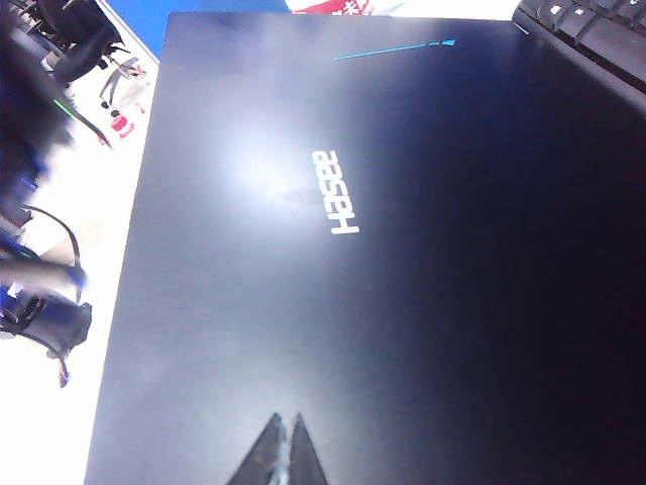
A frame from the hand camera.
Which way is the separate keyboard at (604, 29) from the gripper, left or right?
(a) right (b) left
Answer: (a) right
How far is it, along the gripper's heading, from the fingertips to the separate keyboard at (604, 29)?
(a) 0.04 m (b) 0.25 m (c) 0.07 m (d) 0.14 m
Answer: (b) 0.25 m
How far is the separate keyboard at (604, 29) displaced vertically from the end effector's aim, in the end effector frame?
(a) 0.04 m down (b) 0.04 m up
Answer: (b) 0.04 m up
